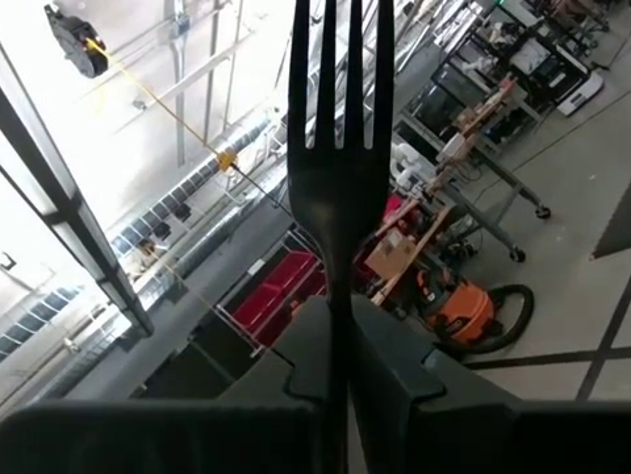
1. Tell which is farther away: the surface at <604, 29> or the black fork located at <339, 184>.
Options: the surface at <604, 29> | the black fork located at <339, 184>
the surface at <604, 29>
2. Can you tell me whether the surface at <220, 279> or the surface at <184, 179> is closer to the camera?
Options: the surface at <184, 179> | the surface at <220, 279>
the surface at <184, 179>
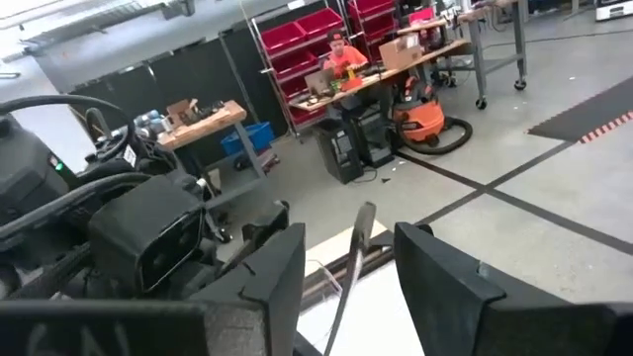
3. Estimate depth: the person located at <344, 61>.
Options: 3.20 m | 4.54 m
3.20 m
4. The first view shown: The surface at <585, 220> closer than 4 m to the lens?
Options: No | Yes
Yes
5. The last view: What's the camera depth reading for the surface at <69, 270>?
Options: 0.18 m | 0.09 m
0.18 m
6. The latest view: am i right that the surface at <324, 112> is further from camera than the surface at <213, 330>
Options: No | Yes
Yes
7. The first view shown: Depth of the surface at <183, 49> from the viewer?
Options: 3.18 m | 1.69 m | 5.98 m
3.18 m
